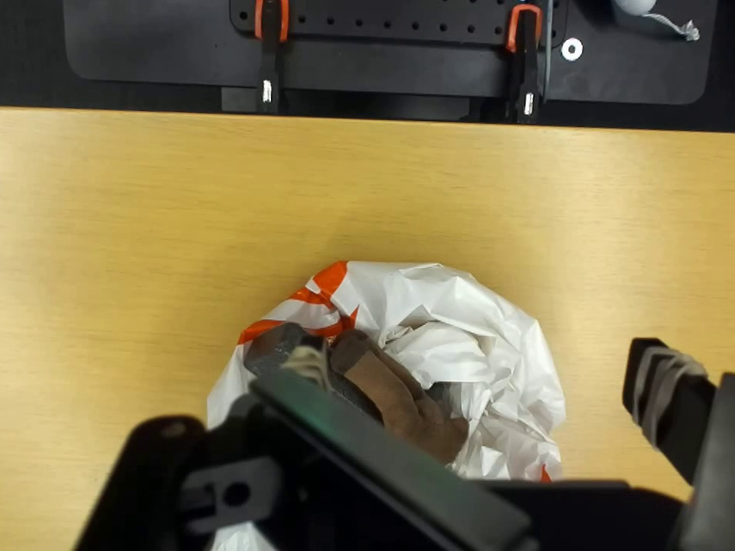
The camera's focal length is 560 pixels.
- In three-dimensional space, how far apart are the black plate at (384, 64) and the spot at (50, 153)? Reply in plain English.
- ~291 millimetres
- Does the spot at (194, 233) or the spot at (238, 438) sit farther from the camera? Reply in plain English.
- The spot at (194, 233).
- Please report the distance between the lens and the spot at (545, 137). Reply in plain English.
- Looks like 471 millimetres.
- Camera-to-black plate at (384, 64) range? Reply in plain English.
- Somewhere near 511 millimetres.
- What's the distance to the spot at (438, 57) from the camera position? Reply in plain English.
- It's roughly 512 millimetres from the lens.
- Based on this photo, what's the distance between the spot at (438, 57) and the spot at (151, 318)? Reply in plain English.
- 345 millimetres
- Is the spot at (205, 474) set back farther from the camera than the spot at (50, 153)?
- No
